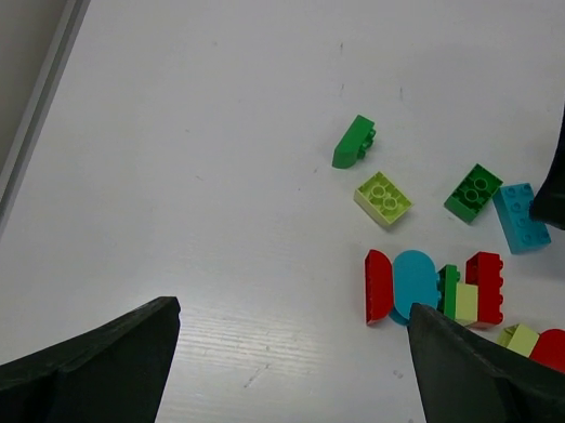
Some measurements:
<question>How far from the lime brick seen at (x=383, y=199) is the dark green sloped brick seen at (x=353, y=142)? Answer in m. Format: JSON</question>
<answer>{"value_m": 0.062}</answer>
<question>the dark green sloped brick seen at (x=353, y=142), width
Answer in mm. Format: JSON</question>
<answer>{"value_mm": 26}</answer>
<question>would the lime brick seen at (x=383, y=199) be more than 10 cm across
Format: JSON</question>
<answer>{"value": false}</answer>
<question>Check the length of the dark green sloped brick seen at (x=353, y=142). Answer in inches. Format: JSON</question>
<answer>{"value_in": 2.1}</answer>
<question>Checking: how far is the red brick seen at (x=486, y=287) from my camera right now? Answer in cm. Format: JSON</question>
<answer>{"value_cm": 36.7}</answer>
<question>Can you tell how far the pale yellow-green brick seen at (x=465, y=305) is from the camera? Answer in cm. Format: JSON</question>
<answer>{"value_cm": 36.1}</answer>
